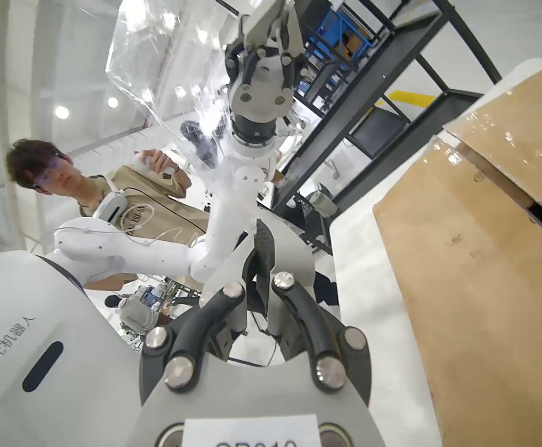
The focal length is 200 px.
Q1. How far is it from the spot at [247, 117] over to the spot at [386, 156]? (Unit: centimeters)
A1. Around 92.7 centimeters

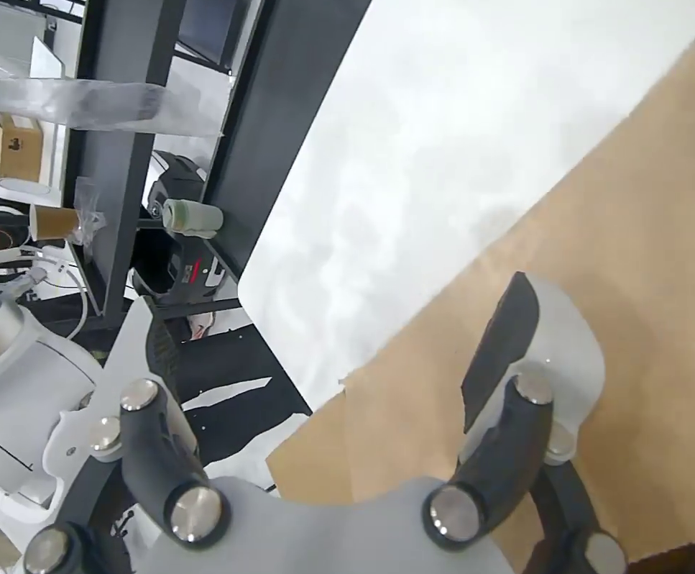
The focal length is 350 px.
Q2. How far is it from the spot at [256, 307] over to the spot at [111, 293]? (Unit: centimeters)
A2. Around 25.5 centimeters

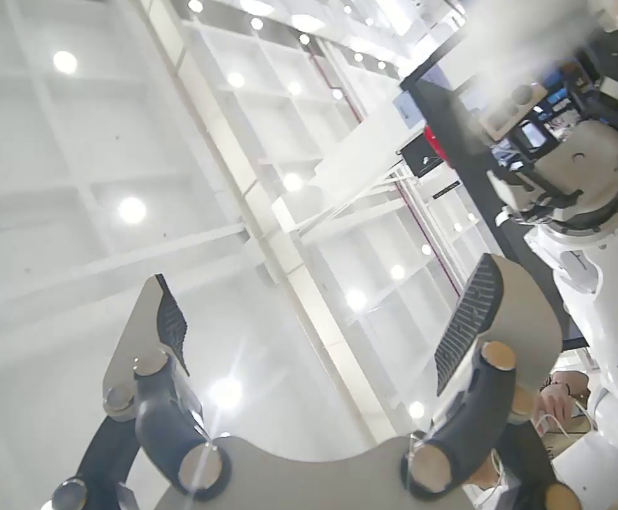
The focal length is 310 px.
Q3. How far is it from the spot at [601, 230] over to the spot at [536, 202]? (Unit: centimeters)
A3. Around 10.4 centimeters

